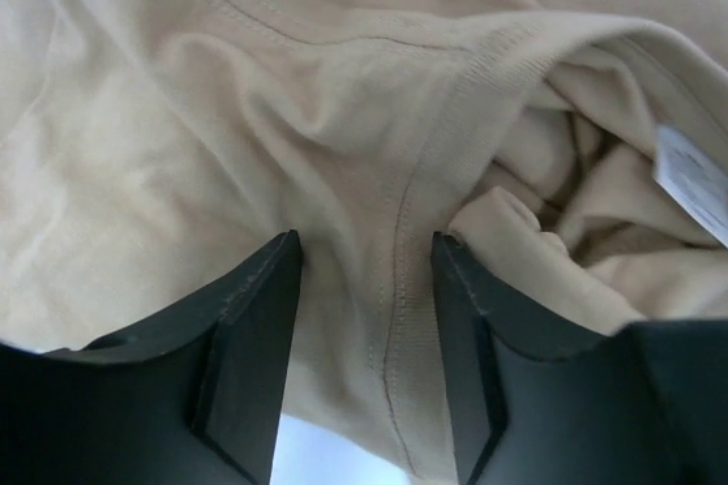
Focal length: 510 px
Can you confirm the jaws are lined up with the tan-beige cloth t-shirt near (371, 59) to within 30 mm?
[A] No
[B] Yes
[A] No
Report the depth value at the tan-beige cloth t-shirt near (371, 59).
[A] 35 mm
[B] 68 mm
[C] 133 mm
[C] 133 mm
